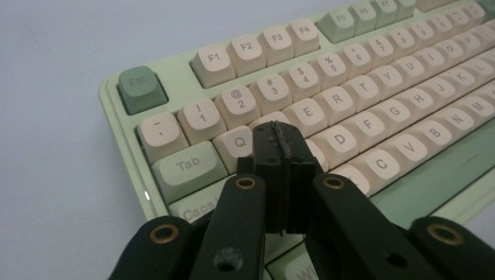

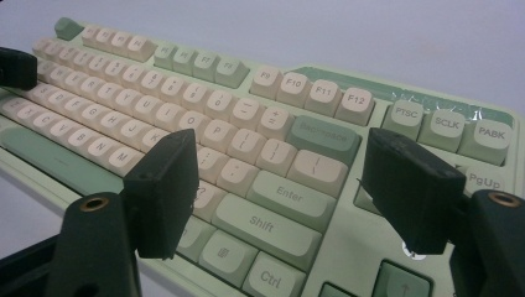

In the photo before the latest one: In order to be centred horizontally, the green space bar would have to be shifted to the left.
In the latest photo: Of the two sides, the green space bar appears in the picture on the left.
